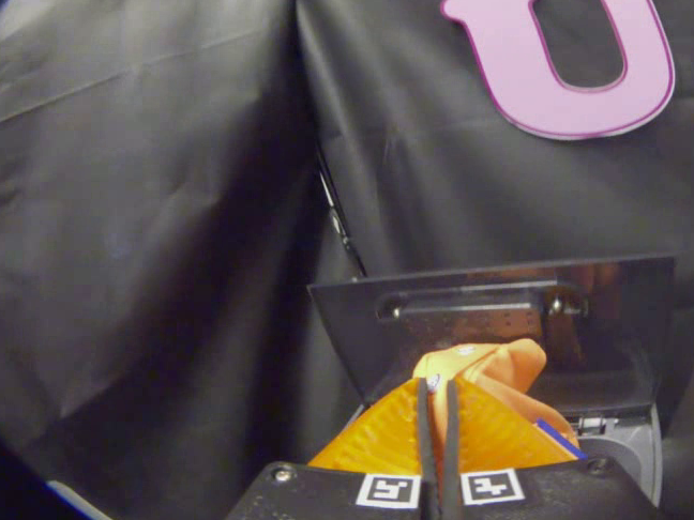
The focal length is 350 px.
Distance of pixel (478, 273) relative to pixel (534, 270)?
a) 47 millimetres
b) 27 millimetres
a)
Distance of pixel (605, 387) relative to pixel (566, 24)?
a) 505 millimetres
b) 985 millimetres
a)
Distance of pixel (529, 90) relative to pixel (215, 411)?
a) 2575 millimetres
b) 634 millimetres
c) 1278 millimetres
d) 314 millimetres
b)
